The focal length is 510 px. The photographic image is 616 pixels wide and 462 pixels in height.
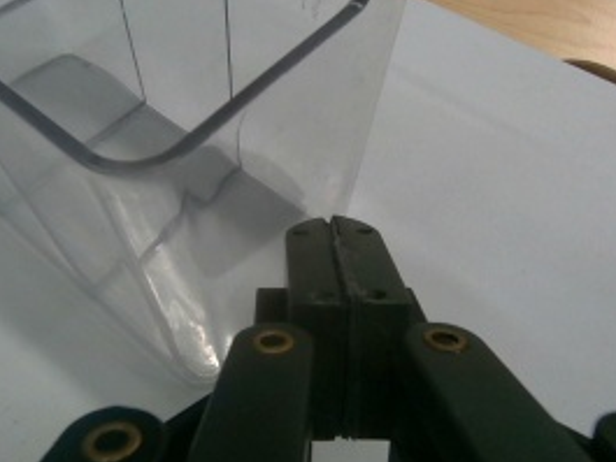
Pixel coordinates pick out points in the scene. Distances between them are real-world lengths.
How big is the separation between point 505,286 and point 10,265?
139 mm

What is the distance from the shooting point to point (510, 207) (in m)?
0.16

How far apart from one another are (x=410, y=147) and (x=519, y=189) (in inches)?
1.46

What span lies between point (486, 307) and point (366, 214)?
43 mm

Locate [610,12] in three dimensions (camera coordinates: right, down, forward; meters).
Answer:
(0.149, -0.108, 0.255)

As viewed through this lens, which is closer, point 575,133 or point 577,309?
point 577,309

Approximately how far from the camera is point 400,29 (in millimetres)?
203

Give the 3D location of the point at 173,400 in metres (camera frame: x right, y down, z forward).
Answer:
(-0.029, 0.036, 0.106)

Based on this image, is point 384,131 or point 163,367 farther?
point 384,131

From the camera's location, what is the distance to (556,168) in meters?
0.17

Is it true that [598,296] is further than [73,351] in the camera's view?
Yes

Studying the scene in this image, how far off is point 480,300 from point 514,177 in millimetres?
48

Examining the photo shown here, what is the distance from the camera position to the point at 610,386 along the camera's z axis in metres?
0.13

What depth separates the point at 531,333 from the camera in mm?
139

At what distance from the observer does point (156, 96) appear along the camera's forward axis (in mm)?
179

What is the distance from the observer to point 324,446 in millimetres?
114

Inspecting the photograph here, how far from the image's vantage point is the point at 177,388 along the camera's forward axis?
0.10 m

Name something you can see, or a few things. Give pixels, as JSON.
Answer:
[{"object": "clear box", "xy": [140, 103]}]
